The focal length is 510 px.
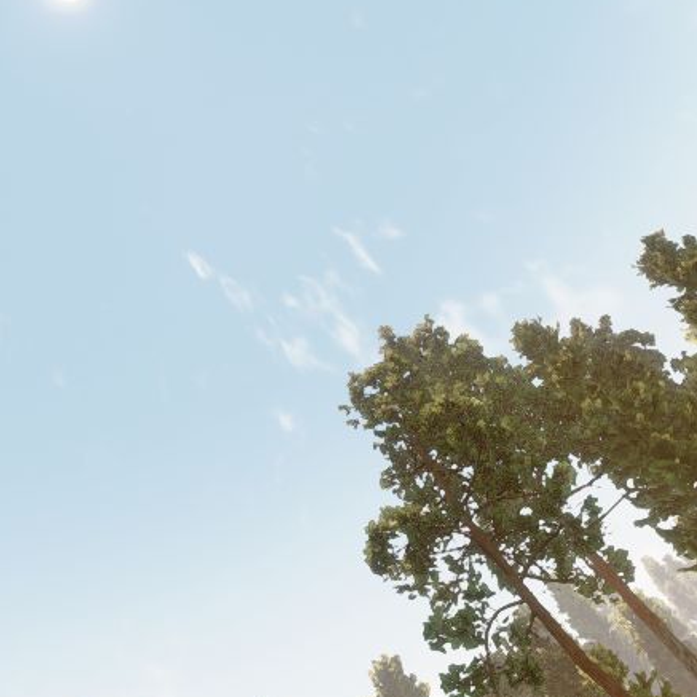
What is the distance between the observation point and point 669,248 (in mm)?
52148

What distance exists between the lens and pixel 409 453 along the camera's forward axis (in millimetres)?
50033

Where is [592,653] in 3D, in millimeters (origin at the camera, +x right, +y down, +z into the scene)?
(25138, 31559, 48909)

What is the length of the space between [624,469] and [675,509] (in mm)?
6944

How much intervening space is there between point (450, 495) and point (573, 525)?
9.72m

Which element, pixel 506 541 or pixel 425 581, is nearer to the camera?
pixel 425 581

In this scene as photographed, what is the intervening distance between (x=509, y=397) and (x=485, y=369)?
9.48 meters

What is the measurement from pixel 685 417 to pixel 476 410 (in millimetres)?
21563

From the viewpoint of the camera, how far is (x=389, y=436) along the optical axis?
46168mm

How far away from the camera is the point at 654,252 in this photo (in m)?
53.1

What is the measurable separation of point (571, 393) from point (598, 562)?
18312mm

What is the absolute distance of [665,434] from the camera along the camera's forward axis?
4796 centimetres

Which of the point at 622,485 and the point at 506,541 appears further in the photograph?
the point at 622,485

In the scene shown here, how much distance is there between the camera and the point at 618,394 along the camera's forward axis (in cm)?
5069

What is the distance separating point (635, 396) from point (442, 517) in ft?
89.3

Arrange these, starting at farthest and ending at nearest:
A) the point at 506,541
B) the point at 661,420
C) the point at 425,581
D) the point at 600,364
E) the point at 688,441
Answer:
the point at 600,364
the point at 661,420
the point at 688,441
the point at 506,541
the point at 425,581

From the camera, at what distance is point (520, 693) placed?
67.9m

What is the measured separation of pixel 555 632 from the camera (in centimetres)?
3086

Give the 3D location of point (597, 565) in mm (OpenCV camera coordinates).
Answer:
(24363, 21445, 47189)

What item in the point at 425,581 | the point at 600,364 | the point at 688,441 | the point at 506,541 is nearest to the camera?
the point at 425,581

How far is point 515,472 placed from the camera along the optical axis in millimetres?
38371

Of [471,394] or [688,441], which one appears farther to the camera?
[471,394]

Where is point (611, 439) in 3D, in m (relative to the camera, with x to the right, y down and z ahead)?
(26.19, 9.33, 48.96)
